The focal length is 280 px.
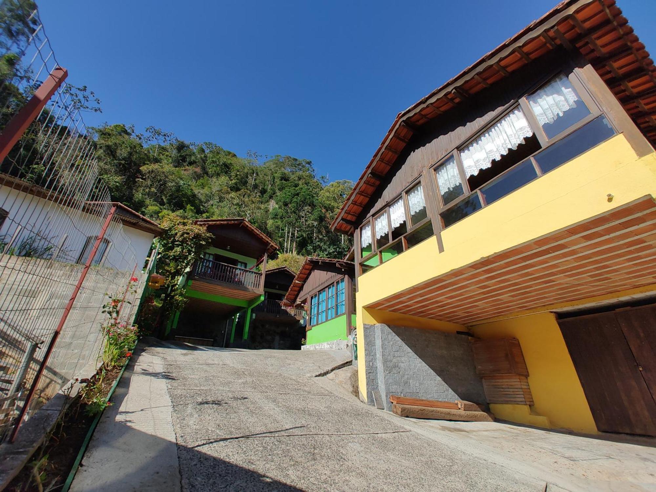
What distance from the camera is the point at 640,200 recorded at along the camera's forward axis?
9.92 ft

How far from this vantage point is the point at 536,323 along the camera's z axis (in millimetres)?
7051

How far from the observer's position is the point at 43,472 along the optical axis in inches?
73.4

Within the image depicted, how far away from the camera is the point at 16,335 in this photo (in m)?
2.44

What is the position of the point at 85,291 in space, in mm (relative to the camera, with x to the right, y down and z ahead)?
(-3624, 679, 4207)

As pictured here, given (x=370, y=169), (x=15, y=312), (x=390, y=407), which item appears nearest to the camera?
(x=15, y=312)

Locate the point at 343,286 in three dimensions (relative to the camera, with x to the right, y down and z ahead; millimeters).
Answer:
(710, 1861, 12836)

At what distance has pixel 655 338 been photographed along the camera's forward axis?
5422mm

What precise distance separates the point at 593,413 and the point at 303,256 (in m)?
27.4

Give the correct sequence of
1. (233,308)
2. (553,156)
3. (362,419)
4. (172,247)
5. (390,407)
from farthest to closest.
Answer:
(233,308)
(172,247)
(390,407)
(362,419)
(553,156)

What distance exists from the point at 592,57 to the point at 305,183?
41.7 meters

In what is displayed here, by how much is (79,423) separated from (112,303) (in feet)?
11.2

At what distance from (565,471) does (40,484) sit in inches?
206

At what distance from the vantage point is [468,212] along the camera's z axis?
16.4 feet

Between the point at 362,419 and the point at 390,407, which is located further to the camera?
the point at 390,407

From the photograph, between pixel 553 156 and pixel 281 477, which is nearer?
pixel 281 477

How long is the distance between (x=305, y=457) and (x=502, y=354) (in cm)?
622

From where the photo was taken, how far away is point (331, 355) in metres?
10.2

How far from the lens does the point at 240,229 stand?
15086 millimetres

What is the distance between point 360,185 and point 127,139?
28.9 meters

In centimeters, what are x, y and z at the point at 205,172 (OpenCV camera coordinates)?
(-1868, -1125, 4281)

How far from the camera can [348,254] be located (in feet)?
39.4

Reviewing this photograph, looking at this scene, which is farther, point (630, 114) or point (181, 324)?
point (181, 324)
